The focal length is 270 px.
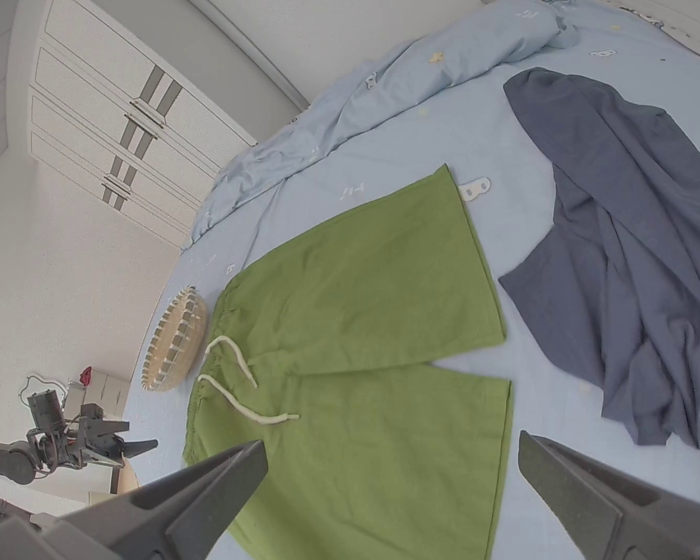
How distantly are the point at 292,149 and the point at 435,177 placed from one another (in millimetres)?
520

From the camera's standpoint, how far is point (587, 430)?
12.9cm

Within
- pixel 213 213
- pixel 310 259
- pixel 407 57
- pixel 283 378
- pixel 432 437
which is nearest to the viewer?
pixel 432 437

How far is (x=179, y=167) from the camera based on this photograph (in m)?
1.501

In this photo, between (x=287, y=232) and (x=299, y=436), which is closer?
(x=299, y=436)

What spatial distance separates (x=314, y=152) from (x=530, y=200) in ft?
1.861

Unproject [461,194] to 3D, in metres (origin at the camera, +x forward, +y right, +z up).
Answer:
(0.319, 0.137, 0.109)

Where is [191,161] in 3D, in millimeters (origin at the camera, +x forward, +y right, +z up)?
(1455, -939, 705)

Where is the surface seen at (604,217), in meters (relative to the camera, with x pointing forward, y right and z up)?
(0.183, 0.227, 0.064)

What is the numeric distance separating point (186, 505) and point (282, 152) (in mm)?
848

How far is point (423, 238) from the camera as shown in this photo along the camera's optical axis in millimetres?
316

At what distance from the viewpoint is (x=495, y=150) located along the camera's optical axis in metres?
0.322

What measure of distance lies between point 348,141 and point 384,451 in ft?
2.101

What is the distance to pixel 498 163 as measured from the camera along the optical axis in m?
0.306

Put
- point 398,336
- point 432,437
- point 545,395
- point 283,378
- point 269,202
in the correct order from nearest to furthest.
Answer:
point 545,395 < point 432,437 < point 398,336 < point 283,378 < point 269,202

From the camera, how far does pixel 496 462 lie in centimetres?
15.7

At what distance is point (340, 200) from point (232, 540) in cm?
57.1

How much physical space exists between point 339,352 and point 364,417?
72 mm

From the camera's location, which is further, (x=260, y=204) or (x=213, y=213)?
(x=213, y=213)

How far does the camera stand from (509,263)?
23.7cm

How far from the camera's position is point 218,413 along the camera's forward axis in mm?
376

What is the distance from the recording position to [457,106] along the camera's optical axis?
43.4 centimetres
